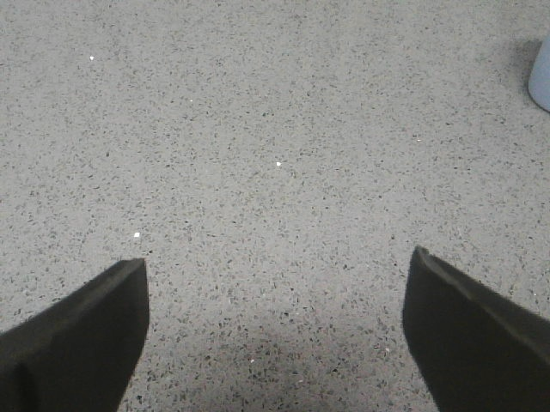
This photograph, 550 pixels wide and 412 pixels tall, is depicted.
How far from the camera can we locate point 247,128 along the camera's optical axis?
344 mm

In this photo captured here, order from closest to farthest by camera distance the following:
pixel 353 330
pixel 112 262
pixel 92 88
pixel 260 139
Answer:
pixel 353 330 → pixel 112 262 → pixel 260 139 → pixel 92 88

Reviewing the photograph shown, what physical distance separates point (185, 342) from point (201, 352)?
12 mm

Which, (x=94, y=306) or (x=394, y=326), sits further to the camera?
(x=394, y=326)

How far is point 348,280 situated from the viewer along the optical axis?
0.911 feet

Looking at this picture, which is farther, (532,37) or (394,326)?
(532,37)

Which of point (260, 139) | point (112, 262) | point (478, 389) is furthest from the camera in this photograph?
point (260, 139)

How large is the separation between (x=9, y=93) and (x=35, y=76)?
2.6 centimetres

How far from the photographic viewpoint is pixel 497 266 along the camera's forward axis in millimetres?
283

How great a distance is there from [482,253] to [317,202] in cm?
11.6

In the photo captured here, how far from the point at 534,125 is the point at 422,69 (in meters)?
0.102

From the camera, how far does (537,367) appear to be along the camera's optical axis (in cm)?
6.6

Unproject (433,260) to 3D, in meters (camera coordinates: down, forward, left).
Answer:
(0.018, 0.102, -0.038)

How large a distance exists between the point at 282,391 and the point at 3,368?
210mm

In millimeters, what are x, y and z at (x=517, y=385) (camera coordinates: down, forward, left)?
(33, 70, -40)

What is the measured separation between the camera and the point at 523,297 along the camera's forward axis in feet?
0.895

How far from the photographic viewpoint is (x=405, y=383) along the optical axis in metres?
0.246

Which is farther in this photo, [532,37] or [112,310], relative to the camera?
[532,37]

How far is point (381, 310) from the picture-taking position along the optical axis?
26.8cm

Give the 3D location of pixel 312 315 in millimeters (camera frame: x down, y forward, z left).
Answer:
(81, 266, -23)

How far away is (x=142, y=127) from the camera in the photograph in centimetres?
34.3

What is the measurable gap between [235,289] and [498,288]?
171mm

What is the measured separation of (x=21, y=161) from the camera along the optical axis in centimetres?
32.4
